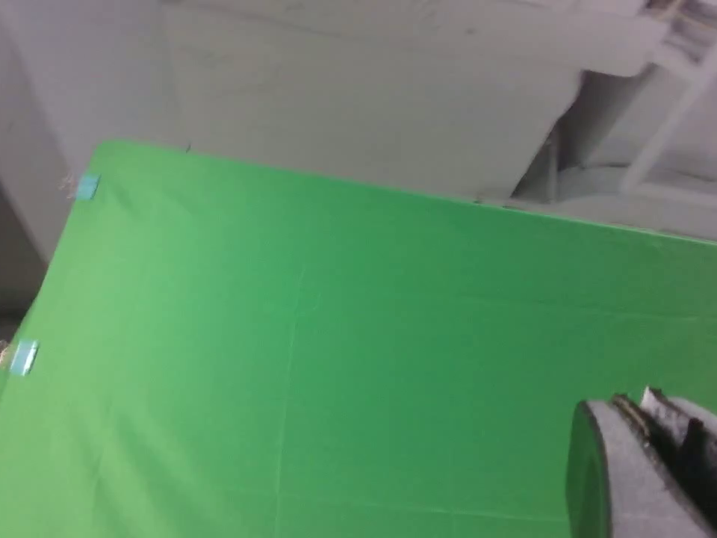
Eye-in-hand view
Question: Can you tell if the point at (107, 170) is more than 1.8 meters away from the camera? Return a boolean.
Answer: false

Question: For this image, determine the depth of the point at (656, 167). In metres, please.
Answer: roughly 2.73 meters

Question: What's the distance to the point at (318, 378) from the camera position in metres?
Answer: roughly 0.76 meters

Question: Give me the range from the camera to the point at (200, 22). In metres, please.
Answer: roughly 2.31 meters

